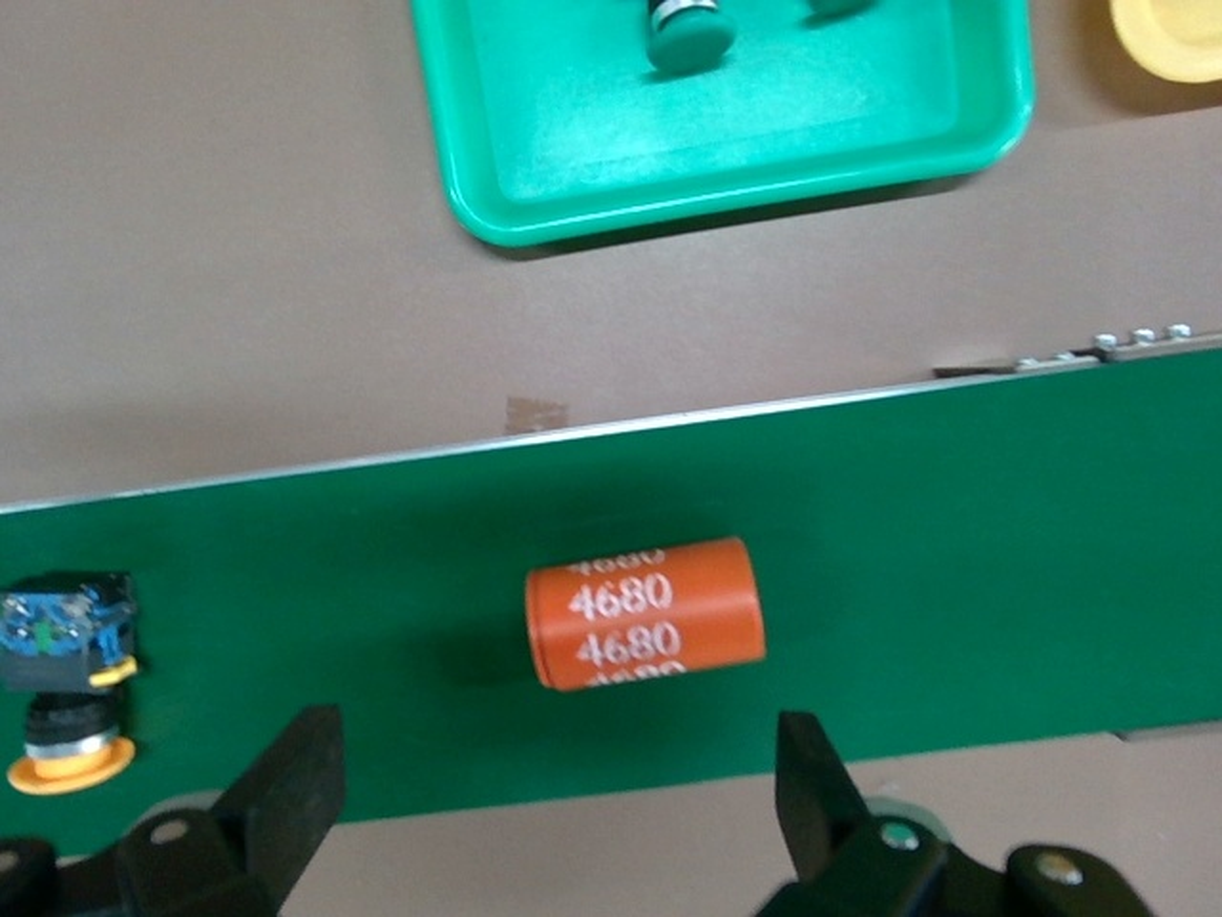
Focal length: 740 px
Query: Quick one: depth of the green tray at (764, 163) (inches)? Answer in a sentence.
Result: The green tray at (764, 163) appears at a camera distance of 13.2 inches.
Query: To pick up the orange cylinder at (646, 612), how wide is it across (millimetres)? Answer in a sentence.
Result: The orange cylinder at (646, 612) measures 41 millimetres across.
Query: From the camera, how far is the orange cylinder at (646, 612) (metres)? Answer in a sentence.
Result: From the lens, the orange cylinder at (646, 612) is about 0.238 metres away.
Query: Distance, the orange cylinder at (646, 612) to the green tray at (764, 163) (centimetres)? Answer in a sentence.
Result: The Euclidean distance from the orange cylinder at (646, 612) to the green tray at (764, 163) measures 21.6 centimetres.
